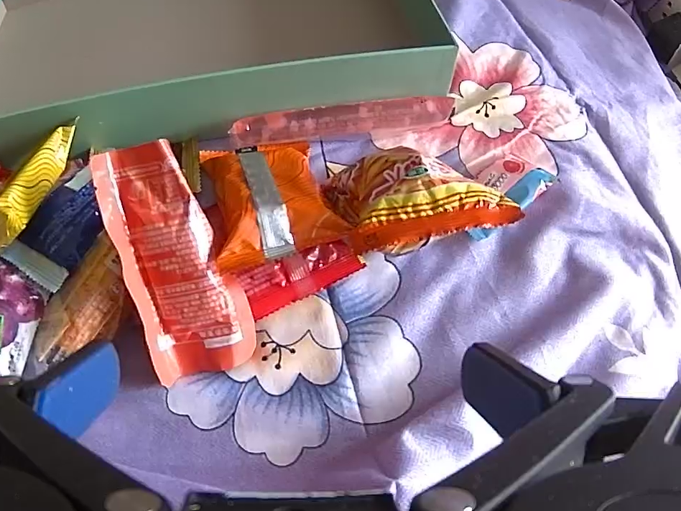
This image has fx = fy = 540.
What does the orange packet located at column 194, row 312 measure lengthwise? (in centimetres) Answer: 12.1 centimetres
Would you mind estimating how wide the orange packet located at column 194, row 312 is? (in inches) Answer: 1.8 inches
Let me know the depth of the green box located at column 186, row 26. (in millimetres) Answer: 431 millimetres
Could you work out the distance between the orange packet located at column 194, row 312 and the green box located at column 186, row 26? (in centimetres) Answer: 27.3 centimetres
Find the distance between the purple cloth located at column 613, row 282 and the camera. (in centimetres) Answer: 28.3 centimetres
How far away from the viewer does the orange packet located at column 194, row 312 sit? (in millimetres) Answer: 263 millimetres
